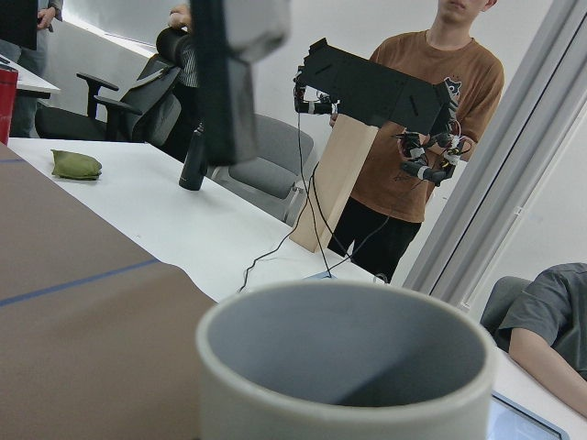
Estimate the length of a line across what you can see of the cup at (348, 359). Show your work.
True size ≈ 7.7 cm
Edges: (200, 359), (495, 359)
Apparent size = 495 - 200 = 295 px
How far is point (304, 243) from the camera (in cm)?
125.6
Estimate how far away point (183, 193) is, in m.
1.302
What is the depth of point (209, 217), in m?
1.207
